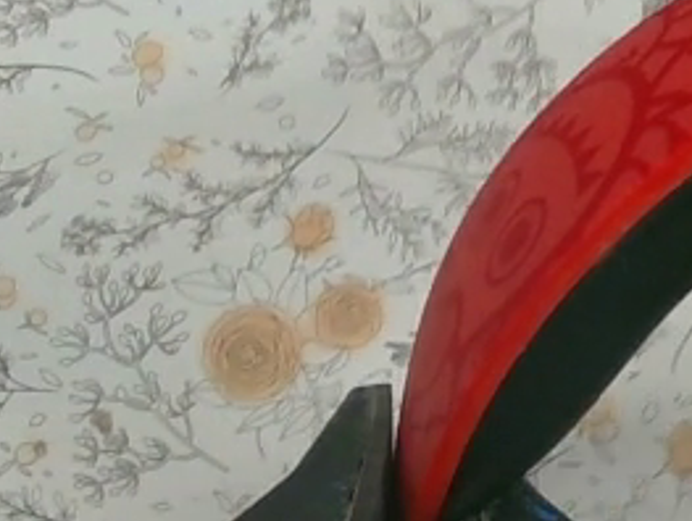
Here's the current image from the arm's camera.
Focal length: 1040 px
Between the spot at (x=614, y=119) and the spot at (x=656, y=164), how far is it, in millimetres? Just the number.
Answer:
10
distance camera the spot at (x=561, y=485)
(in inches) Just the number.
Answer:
15.2
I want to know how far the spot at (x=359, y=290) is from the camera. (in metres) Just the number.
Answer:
0.416
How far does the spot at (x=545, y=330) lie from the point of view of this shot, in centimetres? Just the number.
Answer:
9.6
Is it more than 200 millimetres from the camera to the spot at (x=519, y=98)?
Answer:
Yes.
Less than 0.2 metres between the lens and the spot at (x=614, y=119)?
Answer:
Yes.
